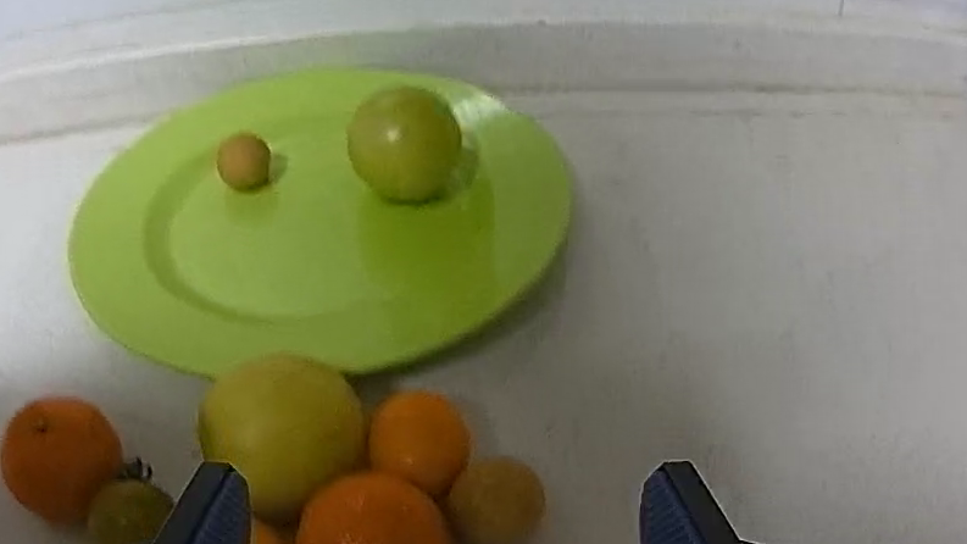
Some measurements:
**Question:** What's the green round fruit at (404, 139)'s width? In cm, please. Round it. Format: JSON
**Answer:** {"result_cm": 5}

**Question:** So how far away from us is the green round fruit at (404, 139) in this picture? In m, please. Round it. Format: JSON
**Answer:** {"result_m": 0.31}

